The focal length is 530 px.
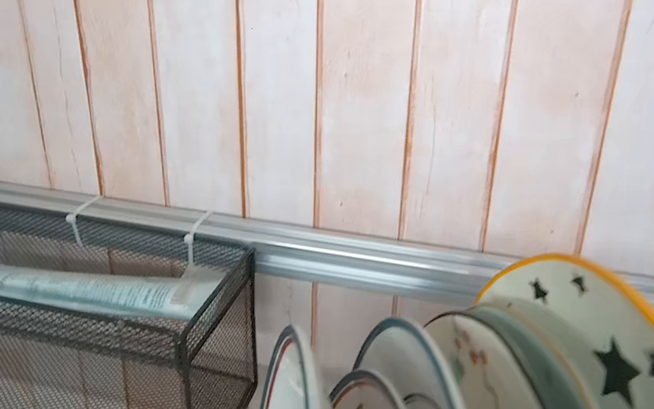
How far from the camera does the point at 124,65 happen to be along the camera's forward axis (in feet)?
1.519

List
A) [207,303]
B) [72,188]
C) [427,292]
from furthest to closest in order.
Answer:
[72,188], [427,292], [207,303]

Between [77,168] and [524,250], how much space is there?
1.355 ft

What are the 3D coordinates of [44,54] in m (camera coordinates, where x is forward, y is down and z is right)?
(0.480, -0.125, -0.249)

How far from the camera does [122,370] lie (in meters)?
0.618

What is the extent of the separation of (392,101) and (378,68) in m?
0.026

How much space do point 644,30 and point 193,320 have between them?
1.171 feet

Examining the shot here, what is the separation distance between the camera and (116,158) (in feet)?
1.642

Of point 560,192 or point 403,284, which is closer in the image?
point 560,192

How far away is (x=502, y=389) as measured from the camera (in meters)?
0.204

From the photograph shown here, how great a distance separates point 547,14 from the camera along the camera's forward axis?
36.2cm

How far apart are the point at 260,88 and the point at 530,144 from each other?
222 millimetres

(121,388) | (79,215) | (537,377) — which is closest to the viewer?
(537,377)

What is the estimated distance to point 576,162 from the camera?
1.294 ft

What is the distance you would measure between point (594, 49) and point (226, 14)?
0.927ft

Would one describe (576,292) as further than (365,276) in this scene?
No

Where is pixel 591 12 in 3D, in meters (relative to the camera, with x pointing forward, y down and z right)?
(0.353, -0.127, 0.187)

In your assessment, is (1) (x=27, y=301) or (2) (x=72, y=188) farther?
(2) (x=72, y=188)

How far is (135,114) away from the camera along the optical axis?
478 mm

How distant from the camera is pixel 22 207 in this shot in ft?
1.609

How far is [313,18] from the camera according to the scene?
0.407 meters

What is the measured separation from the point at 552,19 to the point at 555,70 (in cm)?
3.5

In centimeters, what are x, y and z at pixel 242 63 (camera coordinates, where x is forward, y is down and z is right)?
(43.5, -11.0, -6.9)
